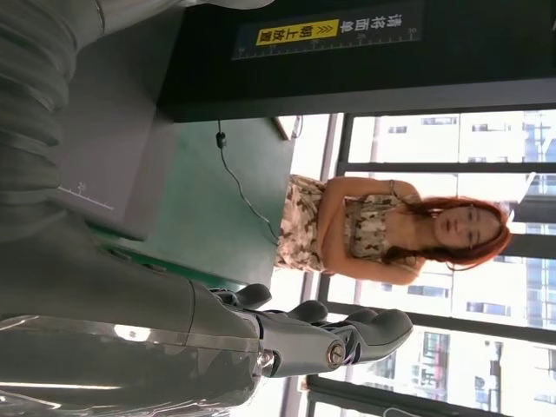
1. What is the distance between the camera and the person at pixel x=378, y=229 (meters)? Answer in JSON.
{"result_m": 1.173}
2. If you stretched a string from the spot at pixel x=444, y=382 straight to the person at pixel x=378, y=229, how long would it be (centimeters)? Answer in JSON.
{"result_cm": 202.2}
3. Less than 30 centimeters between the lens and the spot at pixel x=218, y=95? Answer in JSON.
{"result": false}
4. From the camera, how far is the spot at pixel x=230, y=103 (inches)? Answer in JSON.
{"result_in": 15.6}
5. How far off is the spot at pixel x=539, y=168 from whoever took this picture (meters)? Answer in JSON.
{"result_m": 2.703}
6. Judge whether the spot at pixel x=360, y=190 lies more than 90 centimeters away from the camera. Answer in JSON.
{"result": true}
